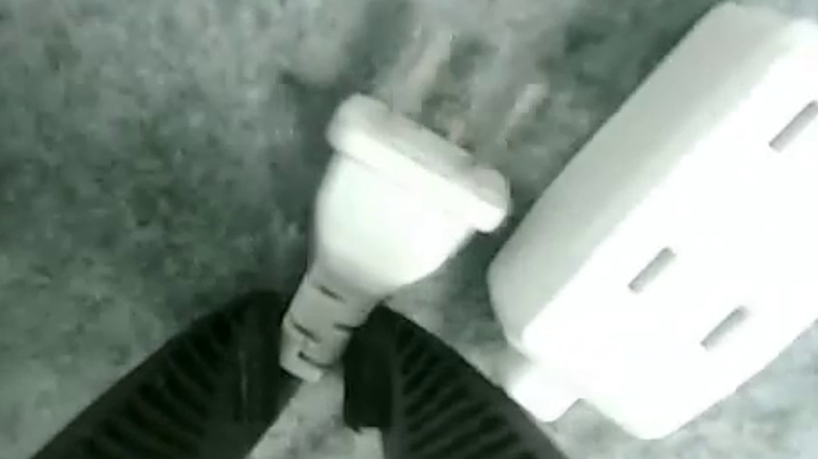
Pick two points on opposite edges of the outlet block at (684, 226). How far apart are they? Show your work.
True size: about 4.1 cm
Edges: (592, 137), (797, 334)
Size in the image = sqrt((797 - 592)^2 + (334 - 137)^2) = 284 px
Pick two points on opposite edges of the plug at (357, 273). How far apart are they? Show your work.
True size: about 4.4 cm
Edges: (298, 377), (436, 135)
Size in the image = sqrt((436 - 298)^2 + (377 - 135)^2) = 279 px
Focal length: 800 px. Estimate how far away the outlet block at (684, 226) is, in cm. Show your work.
Distance from the camera = focal length * true size / size in the image = 800 * 4.1 / 284 = 11.5 cm
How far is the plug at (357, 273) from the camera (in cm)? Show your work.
Distance from the camera = focal length * true size / size in the image = 800 * 4.4 / 279 = 12.6 cm
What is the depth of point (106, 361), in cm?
14.7
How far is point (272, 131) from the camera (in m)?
0.130
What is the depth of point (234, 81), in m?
0.127
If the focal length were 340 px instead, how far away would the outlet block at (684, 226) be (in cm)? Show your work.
Distance from the camera = focal length * true size / size in the image = 340 * 4.1 / 284 = 4.9 cm
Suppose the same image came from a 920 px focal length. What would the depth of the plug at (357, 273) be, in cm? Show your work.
Distance from the camera = focal length * true size / size in the image = 920 * 4.4 / 279 = 14.5 cm
